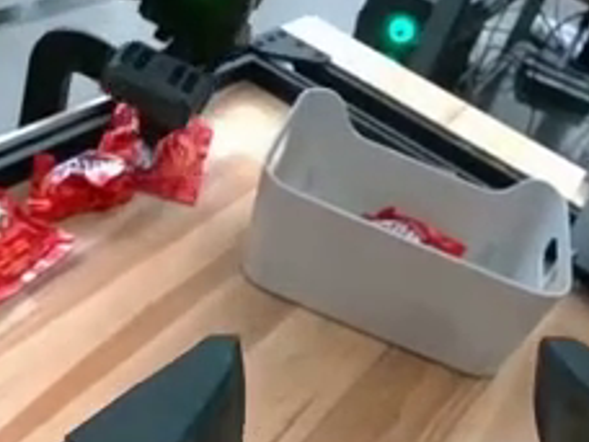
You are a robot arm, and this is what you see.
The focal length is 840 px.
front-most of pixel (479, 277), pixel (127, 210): pixel (479, 277)
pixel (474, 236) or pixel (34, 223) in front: pixel (34, 223)
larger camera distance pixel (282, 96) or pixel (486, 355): pixel (282, 96)
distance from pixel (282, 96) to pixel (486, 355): 31.7 centimeters
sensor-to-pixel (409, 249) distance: 46.9 centimeters
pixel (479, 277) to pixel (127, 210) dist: 22.7 centimeters
